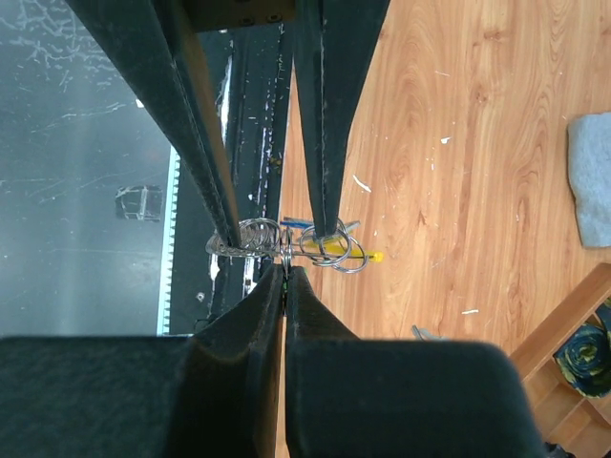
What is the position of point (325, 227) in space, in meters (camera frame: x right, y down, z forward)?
(0.008, 0.000, 0.127)

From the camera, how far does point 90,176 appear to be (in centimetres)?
47.4

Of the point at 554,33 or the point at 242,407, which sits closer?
the point at 242,407

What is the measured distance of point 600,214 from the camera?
534mm

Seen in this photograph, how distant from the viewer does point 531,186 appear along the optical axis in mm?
547

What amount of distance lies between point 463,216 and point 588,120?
218mm

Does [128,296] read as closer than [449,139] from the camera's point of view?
Yes

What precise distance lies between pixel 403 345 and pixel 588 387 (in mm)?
640

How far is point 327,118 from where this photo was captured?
0.333 ft

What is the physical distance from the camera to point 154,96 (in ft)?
0.294

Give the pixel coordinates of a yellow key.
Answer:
(334, 250)

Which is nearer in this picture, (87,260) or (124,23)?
(124,23)

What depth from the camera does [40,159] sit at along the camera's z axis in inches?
18.34

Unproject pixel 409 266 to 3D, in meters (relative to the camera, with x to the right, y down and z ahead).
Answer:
(0.152, 0.057, 0.530)

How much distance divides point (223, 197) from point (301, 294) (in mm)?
37

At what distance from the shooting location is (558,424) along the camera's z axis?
0.520 m

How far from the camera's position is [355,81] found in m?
0.095
